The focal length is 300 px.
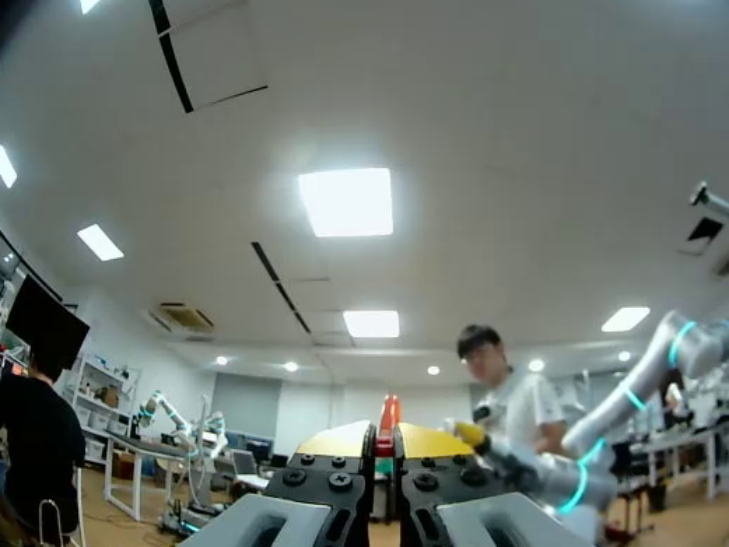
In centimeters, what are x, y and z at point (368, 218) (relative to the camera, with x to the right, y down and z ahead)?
(2.7, -39.6, 212.8)

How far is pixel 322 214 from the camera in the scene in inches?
83.09

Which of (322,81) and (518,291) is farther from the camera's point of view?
(518,291)

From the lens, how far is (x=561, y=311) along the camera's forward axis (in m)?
3.08

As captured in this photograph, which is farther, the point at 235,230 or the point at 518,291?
the point at 518,291

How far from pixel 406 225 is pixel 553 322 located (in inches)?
104.14

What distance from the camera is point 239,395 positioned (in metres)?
5.68

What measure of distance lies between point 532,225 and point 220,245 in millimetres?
2665

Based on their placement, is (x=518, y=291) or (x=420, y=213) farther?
(x=518, y=291)

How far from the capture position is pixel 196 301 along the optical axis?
3.33 meters

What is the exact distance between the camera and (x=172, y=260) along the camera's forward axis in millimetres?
2679

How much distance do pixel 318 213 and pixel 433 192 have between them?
0.82m

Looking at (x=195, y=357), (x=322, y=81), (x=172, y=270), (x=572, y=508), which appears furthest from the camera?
(x=195, y=357)

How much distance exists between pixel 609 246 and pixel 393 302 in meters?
2.31

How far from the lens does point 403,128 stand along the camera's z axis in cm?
155.2

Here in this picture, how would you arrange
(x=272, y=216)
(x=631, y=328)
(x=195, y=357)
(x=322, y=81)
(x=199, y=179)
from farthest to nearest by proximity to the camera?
(x=195, y=357) → (x=631, y=328) → (x=272, y=216) → (x=199, y=179) → (x=322, y=81)

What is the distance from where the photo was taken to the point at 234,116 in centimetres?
148.8

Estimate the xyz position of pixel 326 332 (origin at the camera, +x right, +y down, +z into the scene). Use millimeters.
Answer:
(-502, 767, 3832)

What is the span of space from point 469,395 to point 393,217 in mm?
4296

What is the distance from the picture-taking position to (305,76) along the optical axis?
4.286 feet

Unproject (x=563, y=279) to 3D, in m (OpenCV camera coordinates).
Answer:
(2.030, 0.022, 2.560)

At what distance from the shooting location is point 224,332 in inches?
159.61

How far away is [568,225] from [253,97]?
243.6 cm
